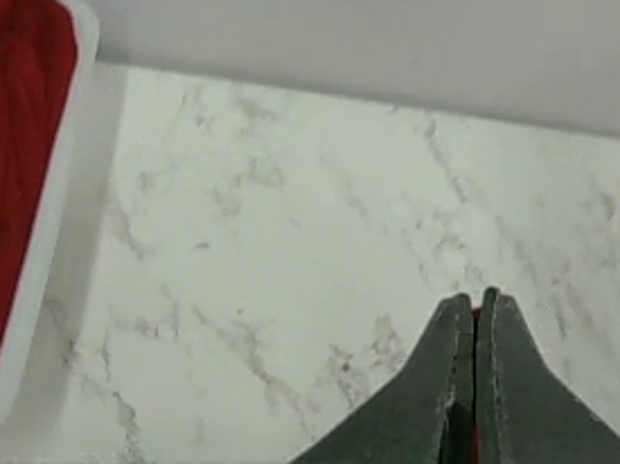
[request] Which of these two is further from the camera: the spot at pixel (582, 125), the spot at pixel (616, 359)?
[reply] the spot at pixel (582, 125)
[request] depth of the spot at pixel (510, 1)
Round it.
[reply] 28 inches
[request] Camera distance of the spot at pixel (569, 61)? Round it.
[reply] 30 inches
[request] How much distance separates the camera from the spot at pixel (201, 188)? Round it.
[reply] 29 inches
